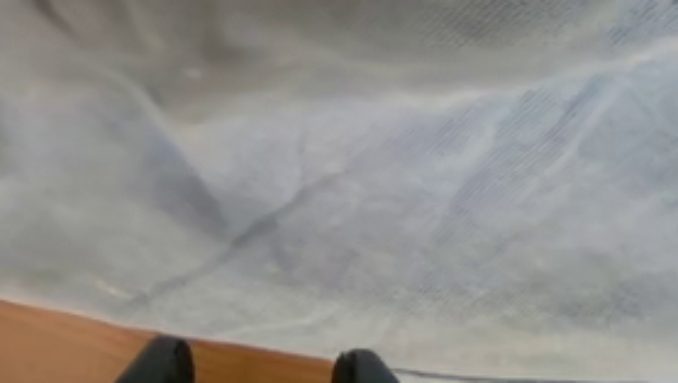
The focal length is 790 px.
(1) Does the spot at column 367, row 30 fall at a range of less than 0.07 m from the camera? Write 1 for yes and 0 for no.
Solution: 0
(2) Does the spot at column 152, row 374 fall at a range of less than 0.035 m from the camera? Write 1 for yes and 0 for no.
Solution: 0
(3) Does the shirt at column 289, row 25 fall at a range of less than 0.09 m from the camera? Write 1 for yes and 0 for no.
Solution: 0
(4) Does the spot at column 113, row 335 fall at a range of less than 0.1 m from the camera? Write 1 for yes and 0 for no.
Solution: 0
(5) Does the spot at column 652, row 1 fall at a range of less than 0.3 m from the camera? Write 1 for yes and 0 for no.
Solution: 1
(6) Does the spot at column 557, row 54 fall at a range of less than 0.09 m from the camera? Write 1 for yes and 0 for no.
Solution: 0
